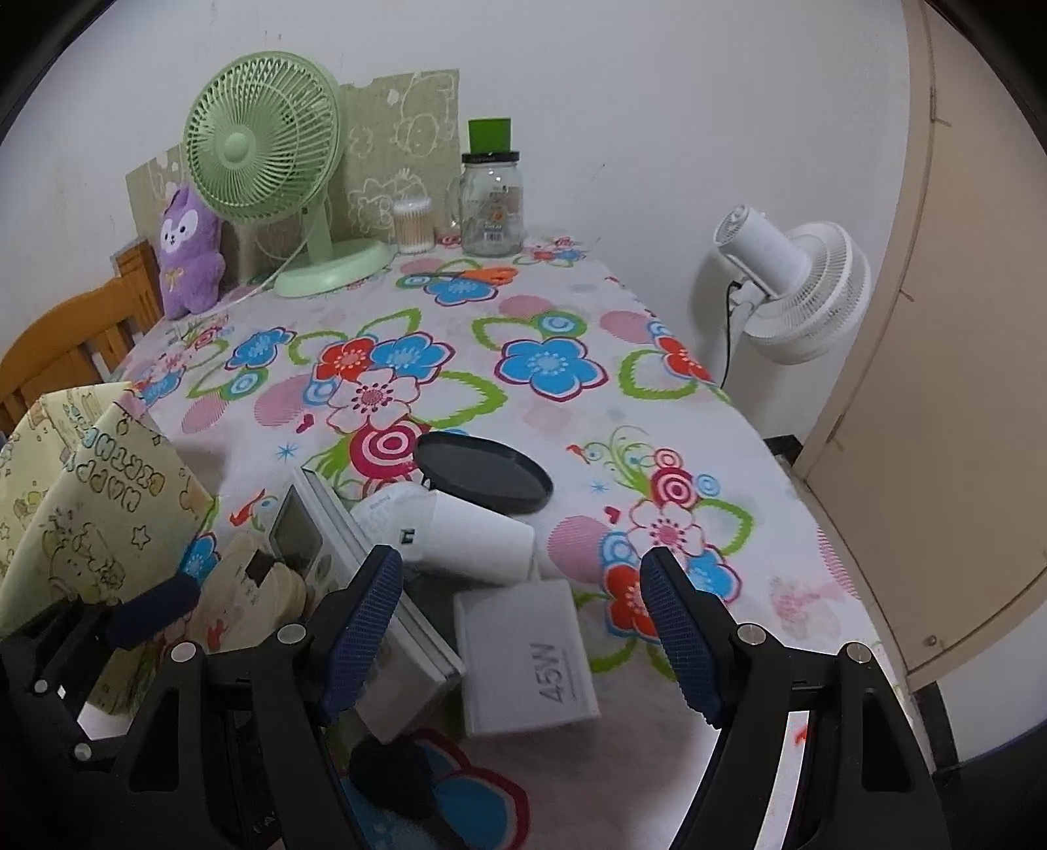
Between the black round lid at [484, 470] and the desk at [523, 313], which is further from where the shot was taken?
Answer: The desk is the more distant one.
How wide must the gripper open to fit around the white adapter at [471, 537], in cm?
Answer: About 2.9 cm across.
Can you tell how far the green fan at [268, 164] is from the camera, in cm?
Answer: Roughly 27.7 cm.
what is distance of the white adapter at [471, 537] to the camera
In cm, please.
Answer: 14.4 cm, roughly.
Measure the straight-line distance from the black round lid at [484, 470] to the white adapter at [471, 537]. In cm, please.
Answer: They're about 5.6 cm apart.
